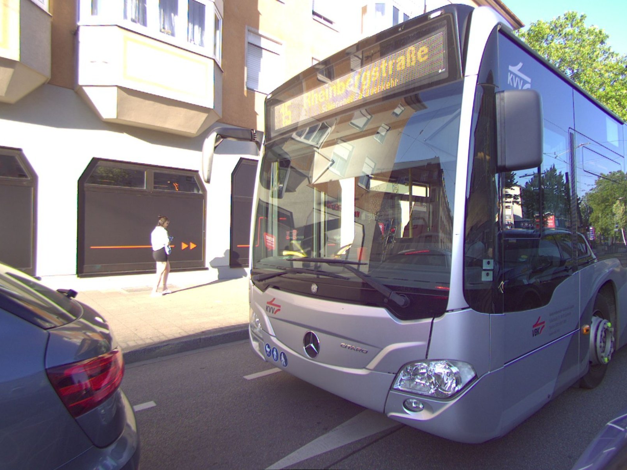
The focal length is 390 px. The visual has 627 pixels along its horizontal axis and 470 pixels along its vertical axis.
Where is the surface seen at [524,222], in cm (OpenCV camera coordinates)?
(154, -9, 287)

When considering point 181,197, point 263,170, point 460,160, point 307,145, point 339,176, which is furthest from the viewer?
point 181,197

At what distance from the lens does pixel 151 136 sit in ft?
29.4

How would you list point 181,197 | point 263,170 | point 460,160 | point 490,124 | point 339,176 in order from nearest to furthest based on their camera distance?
point 460,160 → point 490,124 → point 339,176 → point 263,170 → point 181,197

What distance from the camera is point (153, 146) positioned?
914cm

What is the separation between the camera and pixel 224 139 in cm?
387

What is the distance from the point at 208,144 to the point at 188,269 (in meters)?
6.43

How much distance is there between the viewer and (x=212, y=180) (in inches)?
154

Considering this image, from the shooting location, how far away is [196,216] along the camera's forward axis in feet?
32.4

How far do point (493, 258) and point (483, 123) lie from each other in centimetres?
103

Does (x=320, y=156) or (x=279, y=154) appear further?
(x=279, y=154)

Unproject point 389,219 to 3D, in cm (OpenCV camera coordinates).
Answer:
(74, -15, 382)

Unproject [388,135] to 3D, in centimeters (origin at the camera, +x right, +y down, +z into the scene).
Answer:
(58, -74, 299)

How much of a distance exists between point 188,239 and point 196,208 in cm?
77

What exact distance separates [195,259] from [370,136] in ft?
25.4

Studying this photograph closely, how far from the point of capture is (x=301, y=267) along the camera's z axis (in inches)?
127

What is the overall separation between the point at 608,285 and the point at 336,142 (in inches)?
134

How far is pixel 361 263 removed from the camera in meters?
2.97

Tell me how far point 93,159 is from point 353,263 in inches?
292

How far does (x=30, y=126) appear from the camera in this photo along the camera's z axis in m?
7.41

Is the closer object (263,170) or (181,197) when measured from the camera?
(263,170)

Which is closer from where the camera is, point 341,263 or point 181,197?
point 341,263

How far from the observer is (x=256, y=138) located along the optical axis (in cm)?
400
